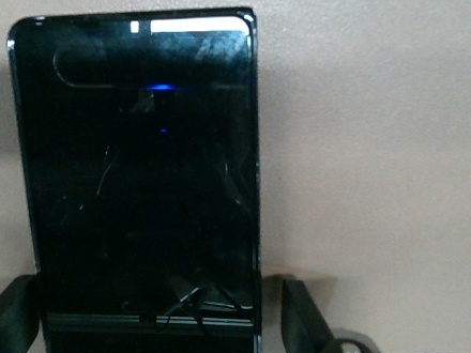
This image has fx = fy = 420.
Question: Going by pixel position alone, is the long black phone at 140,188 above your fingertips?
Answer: Yes.

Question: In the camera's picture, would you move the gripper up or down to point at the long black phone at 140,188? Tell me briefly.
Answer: Up.

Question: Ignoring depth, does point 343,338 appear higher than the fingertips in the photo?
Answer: No.

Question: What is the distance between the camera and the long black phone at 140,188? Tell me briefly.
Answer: Its depth is about 0.12 m.

